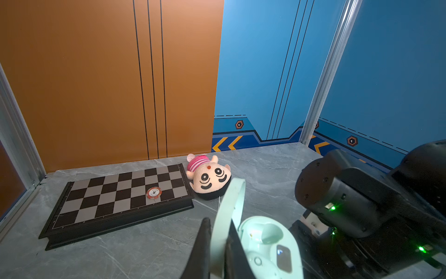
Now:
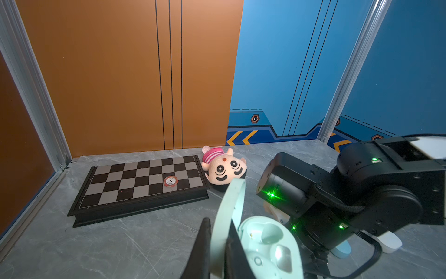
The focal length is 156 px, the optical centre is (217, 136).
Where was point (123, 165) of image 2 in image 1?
[103, 178]
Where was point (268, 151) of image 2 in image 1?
[253, 155]
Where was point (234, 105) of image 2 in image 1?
[218, 112]
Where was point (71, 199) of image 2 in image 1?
[43, 219]
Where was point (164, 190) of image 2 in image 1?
[147, 203]
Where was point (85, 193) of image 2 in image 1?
[60, 211]
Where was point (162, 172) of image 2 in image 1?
[144, 184]
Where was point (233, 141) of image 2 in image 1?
[219, 147]
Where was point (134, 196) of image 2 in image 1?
[115, 211]
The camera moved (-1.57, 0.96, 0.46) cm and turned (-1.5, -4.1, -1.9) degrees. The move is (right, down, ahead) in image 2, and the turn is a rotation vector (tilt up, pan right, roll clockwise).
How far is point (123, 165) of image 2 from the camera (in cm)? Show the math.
In image 1: (103, 178)
Lens distortion: small
Corrected for the turn = (103, 178) rotated by (1.5, 4.1, 1.9) degrees = (119, 168)
Shift in x = 119 - 123 = -4 px, too small to triangulate
Depth: about 47.7 cm
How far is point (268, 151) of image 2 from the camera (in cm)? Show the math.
In image 1: (253, 155)
Lens distortion: small
Corrected for the turn = (253, 155) rotated by (1.5, 4.1, 1.9) degrees = (264, 153)
Shift in x = 264 - 268 = -4 px, too small to triangulate
Depth: about 71.1 cm
